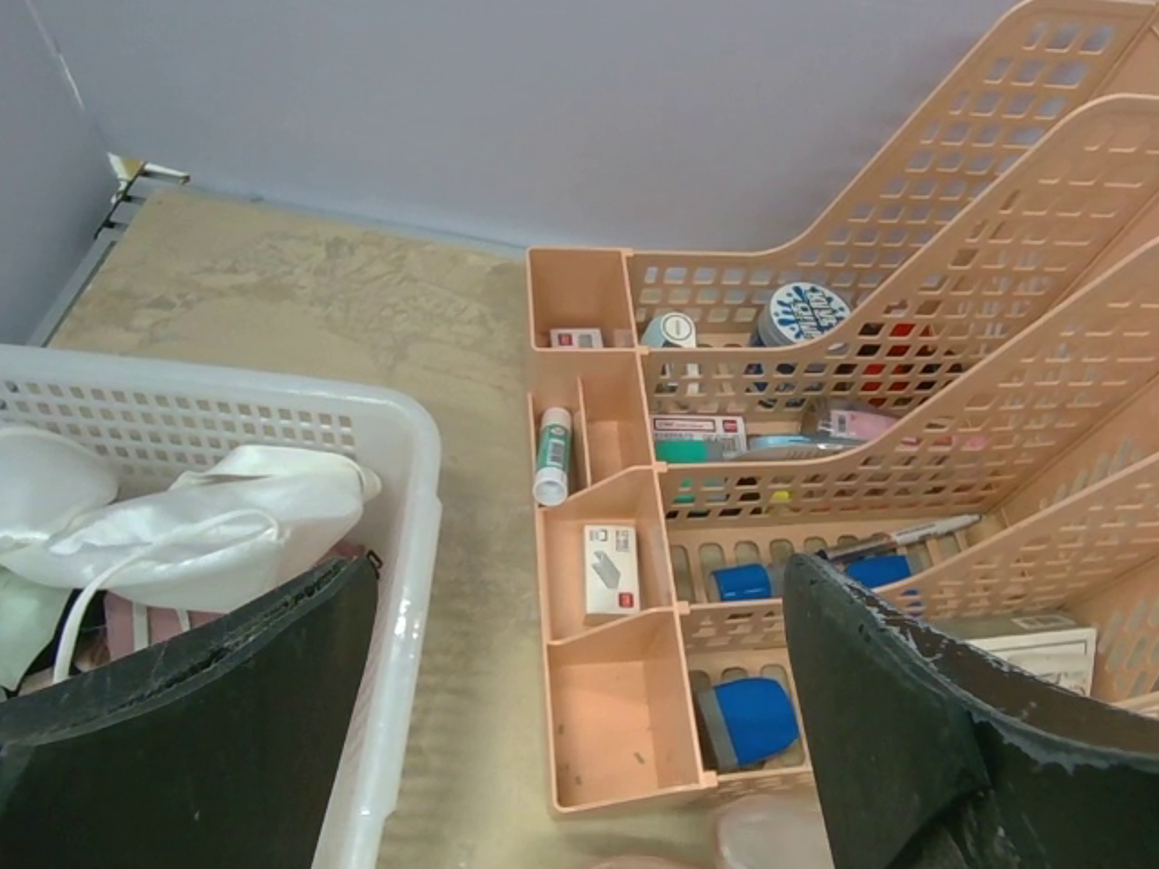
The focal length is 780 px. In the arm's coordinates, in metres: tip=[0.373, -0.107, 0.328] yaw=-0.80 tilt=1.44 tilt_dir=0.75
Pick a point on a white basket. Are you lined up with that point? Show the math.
White basket: at (160, 415)
Going straight down, the gripper lands at: (512, 821)
Offset right in the picture ≈ -0.201 m
Offset up in the picture ≈ 0.178 m
Picture right, in the arm's axes = (cos(yaw), sin(yaw)) = (cos(-0.80), sin(-0.80)) = (0.697, -0.717)
Picture up, in the arm's axes = (-sin(yaw), cos(yaw)) = (0.717, 0.697)
Move = offset right × picture right + offset up × picture up = -0.201 × (0.697, -0.717) + 0.178 × (0.717, 0.697) = (-0.012, 0.268) m
Goal = tip + move = (0.373, -0.107) + (-0.012, 0.268) = (0.361, 0.161) m
Length of the move = √((-0.012)² + 0.268²) = 0.268 m
Lined up (within 0.02 m)? 0.268 ≥ 0.02, so no
